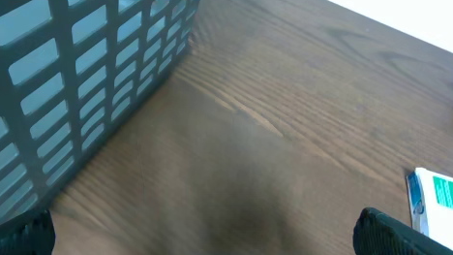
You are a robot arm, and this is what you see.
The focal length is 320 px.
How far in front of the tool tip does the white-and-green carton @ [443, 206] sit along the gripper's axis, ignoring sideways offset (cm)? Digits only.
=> 15.8
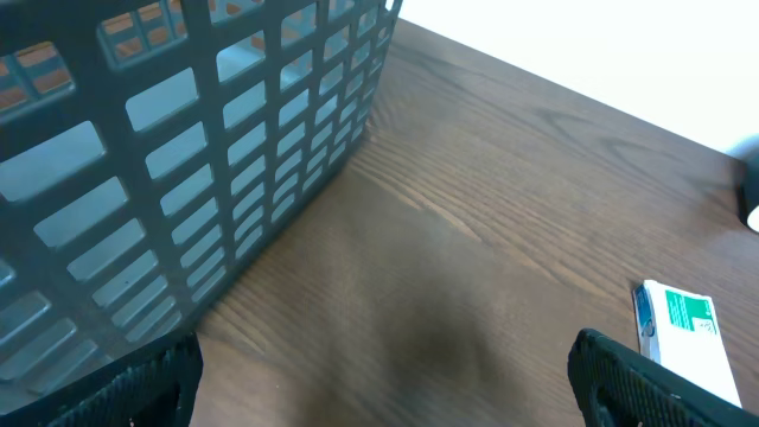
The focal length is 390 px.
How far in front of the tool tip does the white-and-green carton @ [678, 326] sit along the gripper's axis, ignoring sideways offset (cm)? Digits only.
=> 15.9
